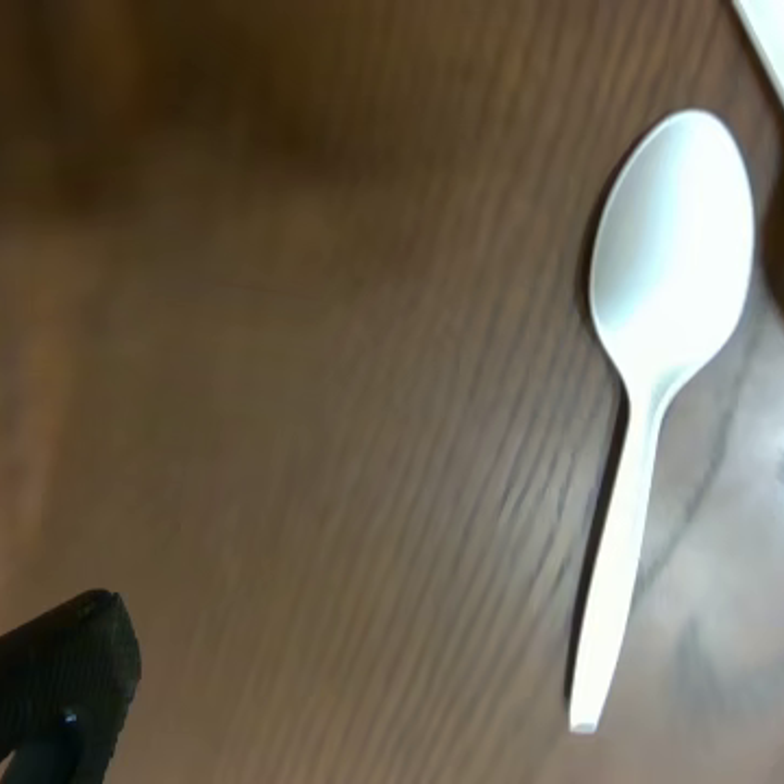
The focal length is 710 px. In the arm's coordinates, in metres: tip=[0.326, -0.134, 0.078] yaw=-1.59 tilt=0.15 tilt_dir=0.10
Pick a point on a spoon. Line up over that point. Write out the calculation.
Spoon: pixel (674, 238)
Where the gripper would land: (461, 427)
Gap right in the picture: about 0.049 m
Gap up in the picture: about 0.048 m
Picture right, in the arm's axes = (cos(yaw), sin(yaw)) = (cos(-1.59), sin(-1.59)) = (-0.019, -1.000)
Picture up, in the arm's axes = (-sin(yaw), cos(yaw)) = (1.000, -0.019)
Move = gap right * picture right + gap up * picture up = 0.049 * (-0.019, -1.000) + 0.048 * (1.000, -0.019) = (0.047, -0.050) m
Target = tip + move = (0.326, -0.134) + (0.047, -0.050) = (0.373, -0.184) m
Distance to move = sqrt(0.047^2 + (-0.050)^2) = 0.069 m
Lined up before the move (within 0.02 m)? 0.069 >= 0.02, so no
